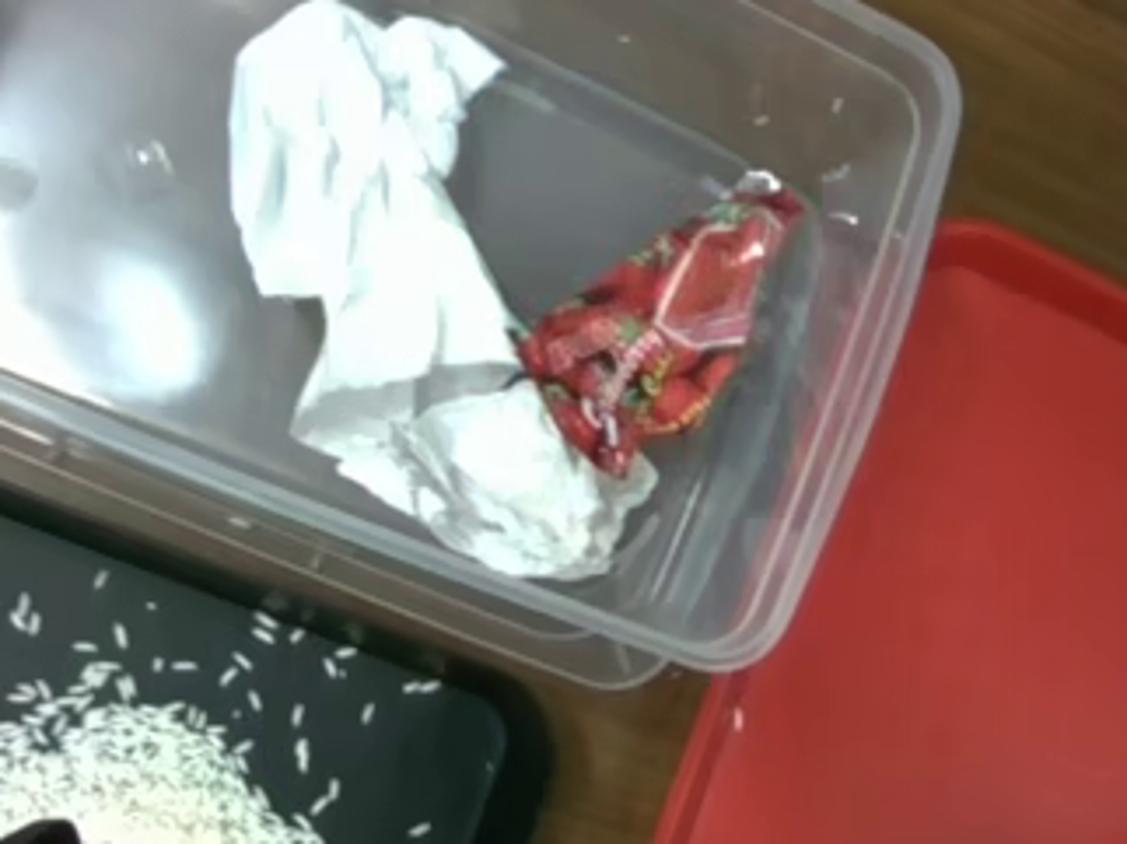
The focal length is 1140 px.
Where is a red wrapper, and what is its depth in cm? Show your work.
Pixel: (635, 348)
Endpoints: (637, 252), (724, 379)
Apparent size = √((724 - 637)² + (379 - 252)²) = 154 px
True size ≈ 5.1 cm
Depth = focal length × true size / apparent size = 1140 × 5.1 / 154 = 37.8 cm
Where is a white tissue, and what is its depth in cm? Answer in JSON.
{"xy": [355, 89], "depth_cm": 34.0}
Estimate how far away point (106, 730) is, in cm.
33.6
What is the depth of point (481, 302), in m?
0.336
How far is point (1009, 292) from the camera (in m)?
0.427
